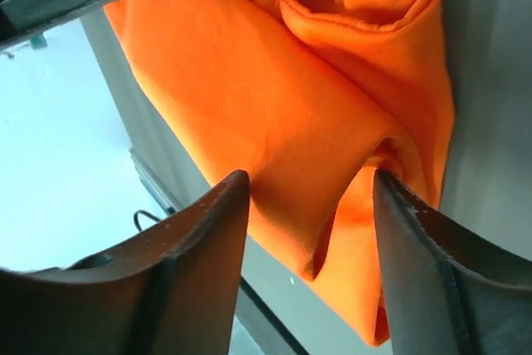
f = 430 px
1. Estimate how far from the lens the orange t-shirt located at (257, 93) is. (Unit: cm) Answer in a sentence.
Seen from the camera, the orange t-shirt located at (257, 93) lies at a depth of 16.2 cm.
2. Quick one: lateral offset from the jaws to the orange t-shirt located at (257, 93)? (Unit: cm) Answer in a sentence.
The sideways correction needed to align the end effector with the orange t-shirt located at (257, 93) is 2.0 cm left.
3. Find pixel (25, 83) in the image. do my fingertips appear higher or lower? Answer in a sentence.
The fingertips are lower in the image.
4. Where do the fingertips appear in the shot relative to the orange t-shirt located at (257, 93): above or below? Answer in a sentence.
The fingertips appear below the orange t-shirt located at (257, 93) in the shot.
